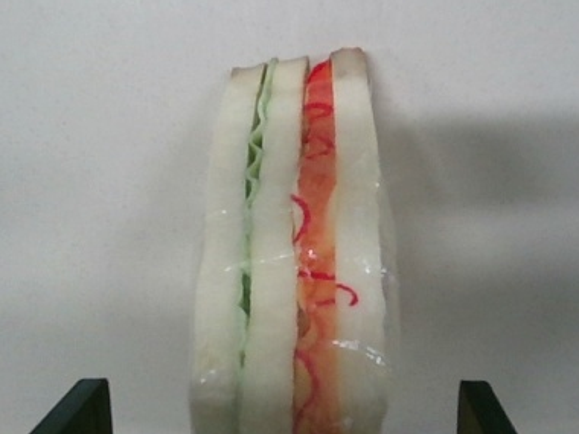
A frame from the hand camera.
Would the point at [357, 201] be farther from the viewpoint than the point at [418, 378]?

No.

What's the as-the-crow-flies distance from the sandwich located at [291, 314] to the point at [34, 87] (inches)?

Around 5.5 inches.

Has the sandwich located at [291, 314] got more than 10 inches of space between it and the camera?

No.

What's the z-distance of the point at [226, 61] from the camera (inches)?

Around 8.0 inches.

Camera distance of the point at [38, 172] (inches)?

Around 8.9 inches.

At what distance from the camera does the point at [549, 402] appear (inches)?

Around 8.8 inches.

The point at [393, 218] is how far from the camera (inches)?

Around 8.3 inches.

